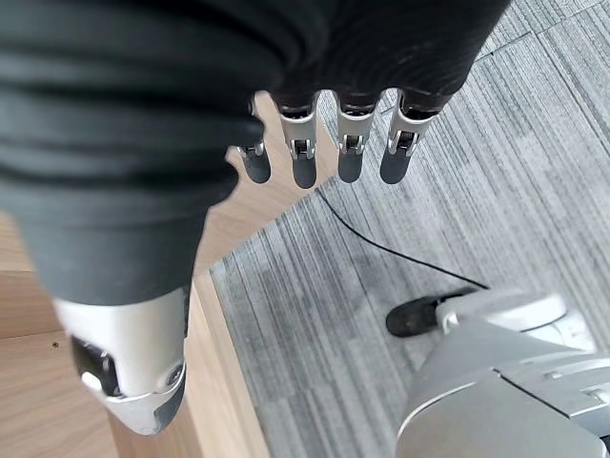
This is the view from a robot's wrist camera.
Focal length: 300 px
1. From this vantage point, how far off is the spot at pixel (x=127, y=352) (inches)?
2.9 inches
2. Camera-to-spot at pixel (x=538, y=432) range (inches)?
4.3 inches
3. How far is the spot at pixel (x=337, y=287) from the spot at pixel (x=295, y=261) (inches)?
4.4 inches
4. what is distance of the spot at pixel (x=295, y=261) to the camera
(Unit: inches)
27.3 inches
